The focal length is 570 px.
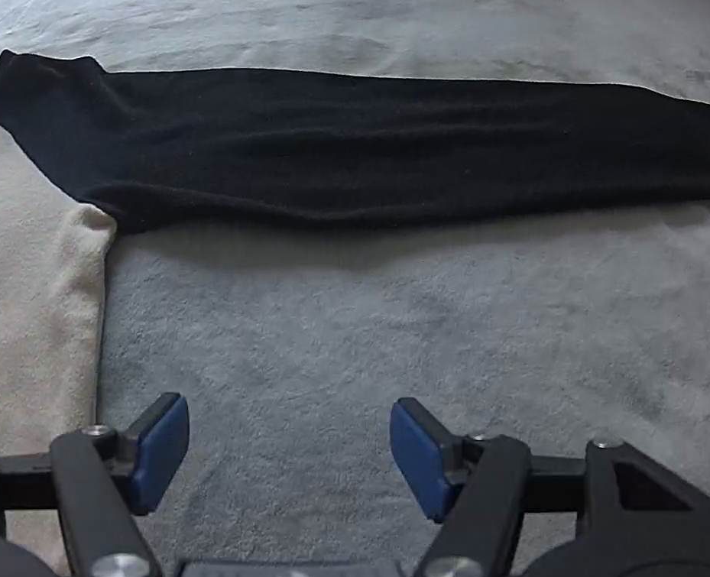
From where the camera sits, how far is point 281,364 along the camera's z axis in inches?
8.50

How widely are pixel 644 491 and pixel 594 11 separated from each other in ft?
1.467

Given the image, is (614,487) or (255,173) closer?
(614,487)

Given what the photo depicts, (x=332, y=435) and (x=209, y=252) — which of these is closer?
(x=332, y=435)

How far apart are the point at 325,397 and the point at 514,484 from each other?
132mm

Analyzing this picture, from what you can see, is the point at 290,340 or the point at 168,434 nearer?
the point at 168,434

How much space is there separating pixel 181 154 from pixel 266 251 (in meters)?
0.087

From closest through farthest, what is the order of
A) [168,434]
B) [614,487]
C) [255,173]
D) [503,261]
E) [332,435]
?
[614,487] < [168,434] < [332,435] < [503,261] < [255,173]

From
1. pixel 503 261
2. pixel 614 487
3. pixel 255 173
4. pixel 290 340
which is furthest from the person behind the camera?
pixel 255 173

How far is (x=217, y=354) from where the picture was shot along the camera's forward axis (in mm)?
217

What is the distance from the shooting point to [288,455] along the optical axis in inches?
7.56

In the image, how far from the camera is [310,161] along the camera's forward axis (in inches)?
11.24

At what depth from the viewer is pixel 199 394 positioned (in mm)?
205

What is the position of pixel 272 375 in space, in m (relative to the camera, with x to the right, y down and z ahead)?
(-0.031, 0.033, 0.212)

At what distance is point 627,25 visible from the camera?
394 mm

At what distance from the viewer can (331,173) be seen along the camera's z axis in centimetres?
28.1

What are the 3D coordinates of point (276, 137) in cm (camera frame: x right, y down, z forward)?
(-4.1, -8.1, 29.4)

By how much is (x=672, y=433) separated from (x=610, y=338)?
4.9 cm

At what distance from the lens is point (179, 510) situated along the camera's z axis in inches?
6.99

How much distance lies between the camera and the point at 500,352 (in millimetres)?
219

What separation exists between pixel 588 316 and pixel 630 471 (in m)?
0.159

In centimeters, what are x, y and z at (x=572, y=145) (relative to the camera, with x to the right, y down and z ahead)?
(12.2, -7.8, 29.5)

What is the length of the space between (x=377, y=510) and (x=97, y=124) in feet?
0.898
